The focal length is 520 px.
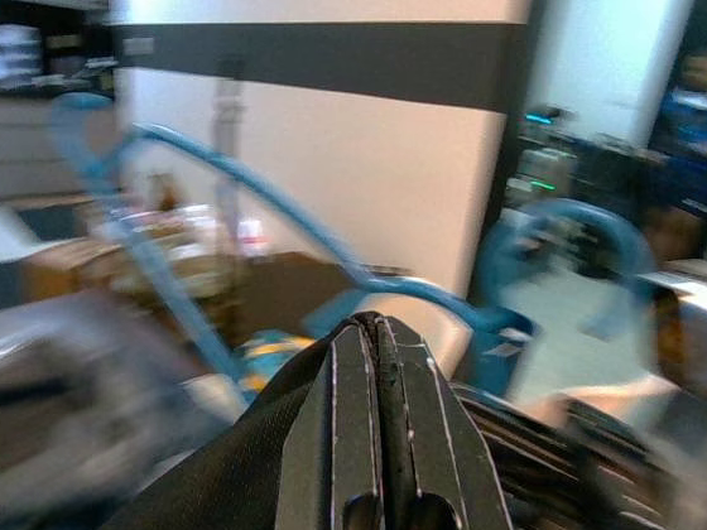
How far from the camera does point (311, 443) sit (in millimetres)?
70

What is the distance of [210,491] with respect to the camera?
0.335 ft

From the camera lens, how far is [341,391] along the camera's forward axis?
0.253 ft

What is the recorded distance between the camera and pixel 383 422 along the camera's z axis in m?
0.075

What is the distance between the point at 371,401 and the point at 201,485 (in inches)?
1.99

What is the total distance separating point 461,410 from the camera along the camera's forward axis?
7.7 centimetres

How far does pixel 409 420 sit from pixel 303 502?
19 mm

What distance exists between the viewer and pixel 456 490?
2.53 inches

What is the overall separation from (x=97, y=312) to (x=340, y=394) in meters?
0.874

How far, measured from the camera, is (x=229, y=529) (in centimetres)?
9.7

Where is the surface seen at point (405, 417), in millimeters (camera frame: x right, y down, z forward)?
(7, 22, 74)

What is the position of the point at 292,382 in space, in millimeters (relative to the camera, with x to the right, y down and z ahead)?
(-15, 28, 123)

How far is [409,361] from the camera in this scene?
0.084 m

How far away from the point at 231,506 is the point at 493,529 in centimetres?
5.8

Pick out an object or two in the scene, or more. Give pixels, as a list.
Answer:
- hanger (259,189)
